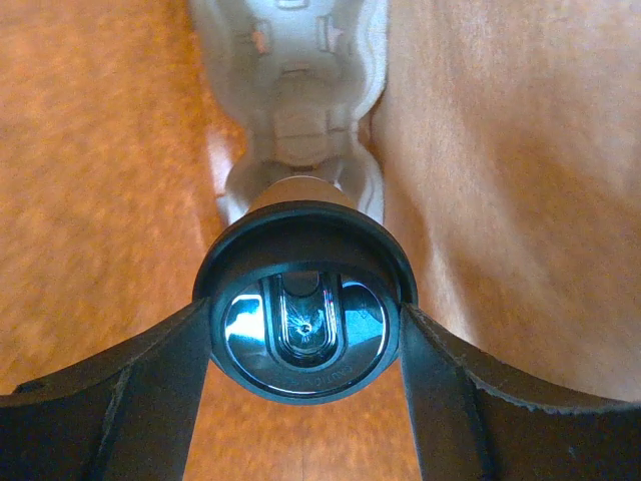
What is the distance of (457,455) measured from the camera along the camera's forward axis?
81 mm

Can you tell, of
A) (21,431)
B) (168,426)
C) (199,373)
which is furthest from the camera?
(199,373)

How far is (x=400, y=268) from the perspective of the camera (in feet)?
0.474

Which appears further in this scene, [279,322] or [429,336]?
[279,322]

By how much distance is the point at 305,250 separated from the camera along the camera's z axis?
128mm

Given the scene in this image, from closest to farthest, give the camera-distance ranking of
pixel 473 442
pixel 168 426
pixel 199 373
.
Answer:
pixel 473 442 < pixel 168 426 < pixel 199 373

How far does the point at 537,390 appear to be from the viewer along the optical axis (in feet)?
0.223

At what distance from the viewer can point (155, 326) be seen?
110 mm

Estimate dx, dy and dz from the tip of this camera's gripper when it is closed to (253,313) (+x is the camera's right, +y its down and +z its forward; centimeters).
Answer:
(-1.8, 0.0, -0.9)

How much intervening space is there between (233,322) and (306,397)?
42 mm

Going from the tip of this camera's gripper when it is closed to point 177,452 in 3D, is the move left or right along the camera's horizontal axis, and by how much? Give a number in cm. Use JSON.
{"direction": "left", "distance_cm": 3.3}

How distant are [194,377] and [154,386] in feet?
0.098

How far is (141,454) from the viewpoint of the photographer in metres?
0.086

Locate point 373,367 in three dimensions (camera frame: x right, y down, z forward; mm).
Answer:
(17, 46, 147)

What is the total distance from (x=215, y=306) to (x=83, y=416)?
0.069 metres

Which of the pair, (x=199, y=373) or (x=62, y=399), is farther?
(x=199, y=373)

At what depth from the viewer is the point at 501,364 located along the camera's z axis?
0.086 meters

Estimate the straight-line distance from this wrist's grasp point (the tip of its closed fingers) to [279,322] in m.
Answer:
0.011

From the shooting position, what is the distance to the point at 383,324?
0.142 m

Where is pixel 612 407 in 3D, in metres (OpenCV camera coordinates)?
(0.031, 0.018, 0.042)

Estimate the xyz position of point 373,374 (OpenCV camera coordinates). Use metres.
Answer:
(0.017, 0.049, 0.147)

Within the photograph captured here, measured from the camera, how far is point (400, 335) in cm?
14.1

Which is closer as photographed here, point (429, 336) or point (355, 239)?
point (429, 336)

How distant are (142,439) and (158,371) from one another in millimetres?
15

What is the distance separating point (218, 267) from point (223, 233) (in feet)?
0.040

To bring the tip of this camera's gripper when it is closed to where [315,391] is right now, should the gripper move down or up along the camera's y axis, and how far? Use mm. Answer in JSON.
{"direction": "down", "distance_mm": 32}

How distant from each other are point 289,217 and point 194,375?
0.196 ft
